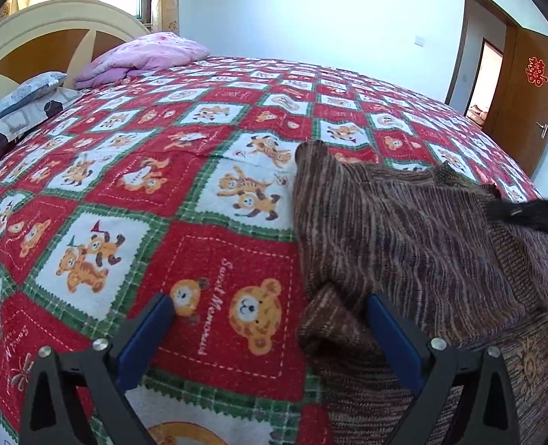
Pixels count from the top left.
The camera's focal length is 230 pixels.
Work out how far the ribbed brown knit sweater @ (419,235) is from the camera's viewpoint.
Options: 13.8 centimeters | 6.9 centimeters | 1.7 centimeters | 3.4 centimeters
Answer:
13.8 centimeters
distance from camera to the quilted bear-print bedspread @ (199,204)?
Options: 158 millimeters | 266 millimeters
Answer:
158 millimeters
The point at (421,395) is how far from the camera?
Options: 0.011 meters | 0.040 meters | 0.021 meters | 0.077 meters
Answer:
0.040 meters
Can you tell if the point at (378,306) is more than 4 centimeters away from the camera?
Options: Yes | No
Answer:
Yes
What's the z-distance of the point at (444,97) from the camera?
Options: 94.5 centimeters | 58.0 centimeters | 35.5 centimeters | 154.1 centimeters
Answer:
154.1 centimeters
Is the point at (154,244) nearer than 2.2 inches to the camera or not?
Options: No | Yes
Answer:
No
